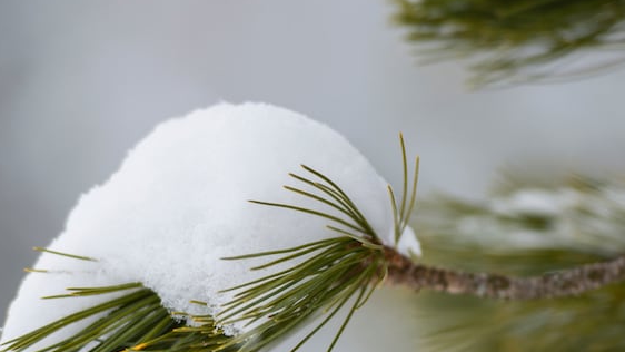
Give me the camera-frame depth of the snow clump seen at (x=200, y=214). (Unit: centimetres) Roughly 24.2 cm.
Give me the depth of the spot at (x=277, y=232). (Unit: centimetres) Roughly 24.5 cm.
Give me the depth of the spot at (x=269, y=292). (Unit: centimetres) Roughly 24.3 cm.
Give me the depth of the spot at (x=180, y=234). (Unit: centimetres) Roughly 24.1 cm.
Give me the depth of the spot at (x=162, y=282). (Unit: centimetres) Roughly 24.1 cm.
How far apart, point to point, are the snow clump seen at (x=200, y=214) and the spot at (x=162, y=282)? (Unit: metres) Roughly 0.022 m.
